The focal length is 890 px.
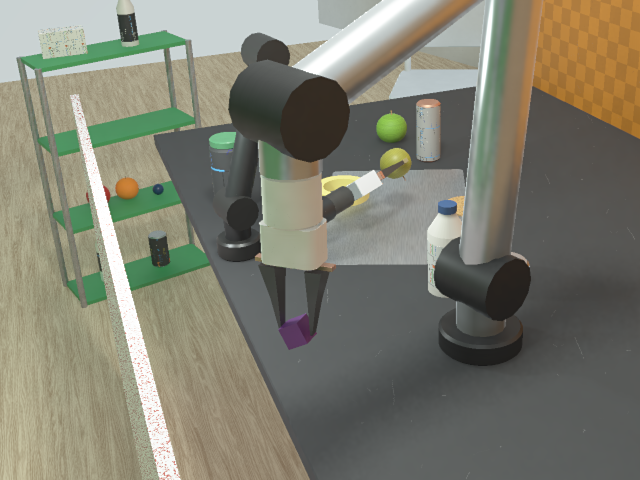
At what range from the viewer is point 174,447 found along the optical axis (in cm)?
234.8

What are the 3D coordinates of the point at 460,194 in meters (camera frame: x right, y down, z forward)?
(0.288, -0.093, 1.830)

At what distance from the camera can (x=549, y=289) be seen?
146.1 centimetres

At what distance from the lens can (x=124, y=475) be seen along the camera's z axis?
2.26 metres

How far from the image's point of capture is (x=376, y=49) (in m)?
0.99

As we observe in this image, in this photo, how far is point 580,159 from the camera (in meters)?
1.97

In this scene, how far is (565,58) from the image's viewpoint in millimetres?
2300

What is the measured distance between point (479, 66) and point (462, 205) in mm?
632

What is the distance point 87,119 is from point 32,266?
5.917 ft

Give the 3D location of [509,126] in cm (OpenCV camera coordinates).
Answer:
(24.6, -14.7, 115.9)

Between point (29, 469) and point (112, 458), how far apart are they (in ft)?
0.69

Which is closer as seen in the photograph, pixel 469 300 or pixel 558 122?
pixel 469 300

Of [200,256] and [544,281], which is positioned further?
[200,256]

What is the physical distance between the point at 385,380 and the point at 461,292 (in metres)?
0.16

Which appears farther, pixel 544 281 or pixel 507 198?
pixel 544 281

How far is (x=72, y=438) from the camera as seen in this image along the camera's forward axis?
7.895 ft

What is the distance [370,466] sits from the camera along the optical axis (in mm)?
1095

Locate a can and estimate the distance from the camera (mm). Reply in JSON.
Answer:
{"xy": [428, 130], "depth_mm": 1965}
